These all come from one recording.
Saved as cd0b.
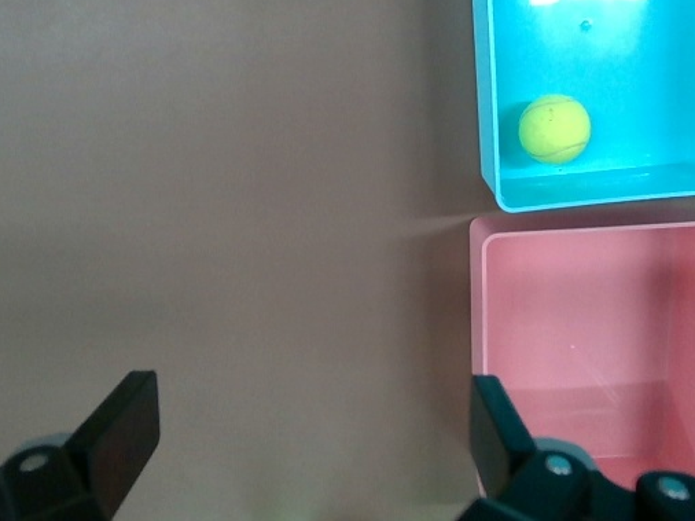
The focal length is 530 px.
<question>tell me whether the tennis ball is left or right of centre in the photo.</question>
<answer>right</answer>
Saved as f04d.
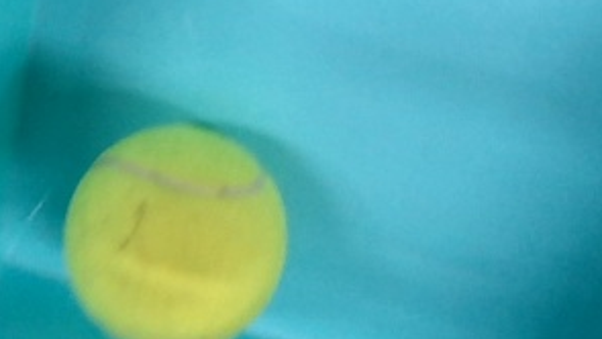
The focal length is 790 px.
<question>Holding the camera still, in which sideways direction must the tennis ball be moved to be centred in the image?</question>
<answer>right</answer>
